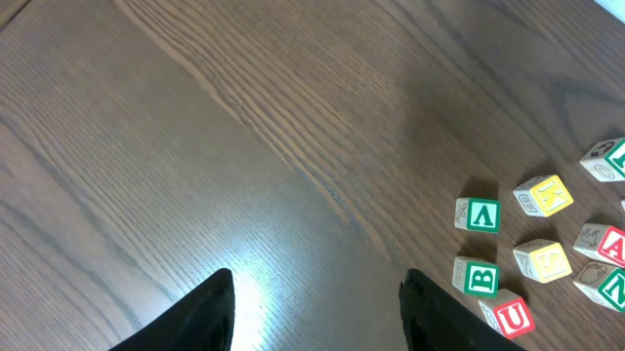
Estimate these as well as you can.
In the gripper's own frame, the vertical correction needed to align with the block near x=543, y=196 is 2.9 inches down.
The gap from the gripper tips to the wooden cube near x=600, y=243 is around 12.9 inches.
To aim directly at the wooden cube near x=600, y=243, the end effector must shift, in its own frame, down.
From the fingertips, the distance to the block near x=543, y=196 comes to 11.5 inches.
